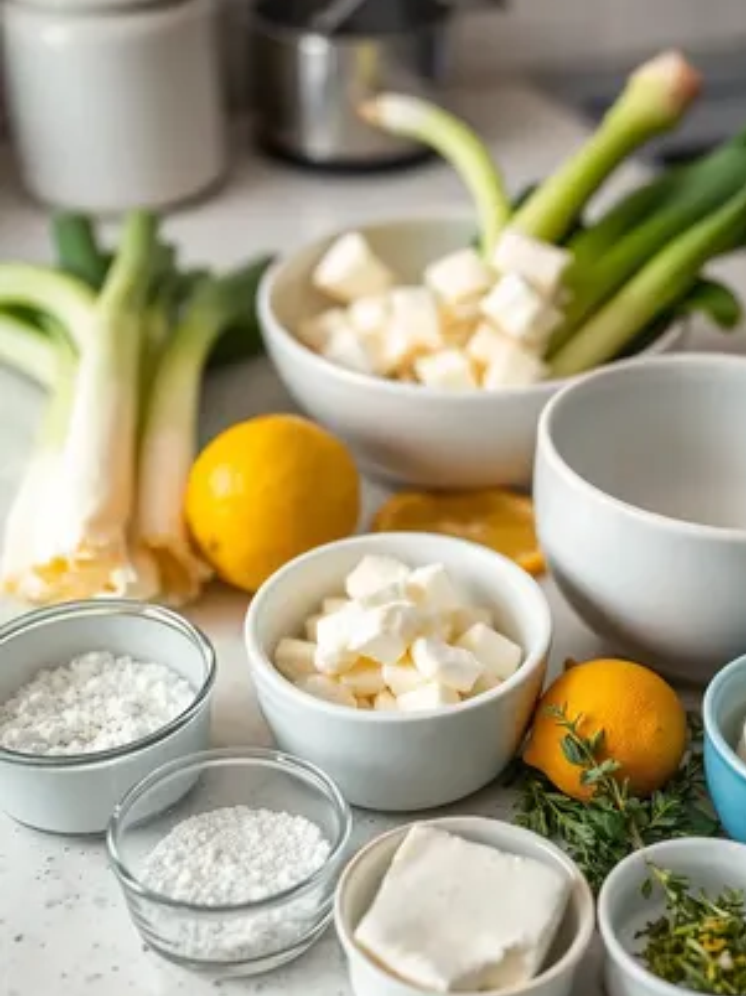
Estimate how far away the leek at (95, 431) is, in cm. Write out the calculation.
Edges: (136, 212), (136, 594)
True span: about 24.0 cm
Apparent span = 594 - 212 = 382 px
Focal length: about 1600 px
Distance from the camera = focal length * true span / apparent span = 1600 * 24.0 / 382 = 100.5 cm
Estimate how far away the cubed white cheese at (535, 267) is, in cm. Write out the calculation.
Edges: (495, 246), (563, 276)
True span: about 4.9 cm
Apparent span = sqrt((563 - 495)^2 + (276 - 246)^2) = 74 px
Distance from the camera = focal length * true span / apparent span = 1600 * 4.9 / 74 = 105.9 cm
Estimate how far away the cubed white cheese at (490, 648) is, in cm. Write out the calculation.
Edges: (469, 626), (515, 672)
True span: about 3.4 cm
Apparent span = sqrt((515 - 469)^2 + (672 - 626)^2) = 65 px
Distance from the camera = focal length * true span / apparent span = 1600 * 3.4 / 65 = 83.7 cm
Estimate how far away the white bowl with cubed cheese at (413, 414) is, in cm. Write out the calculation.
Edges: (284, 382), (562, 382)
True span: about 18.1 cm
Apparent span = 562 - 284 = 278 px
Distance from the camera = focal length * true span / apparent span = 1600 * 18.1 / 278 = 104.2 cm
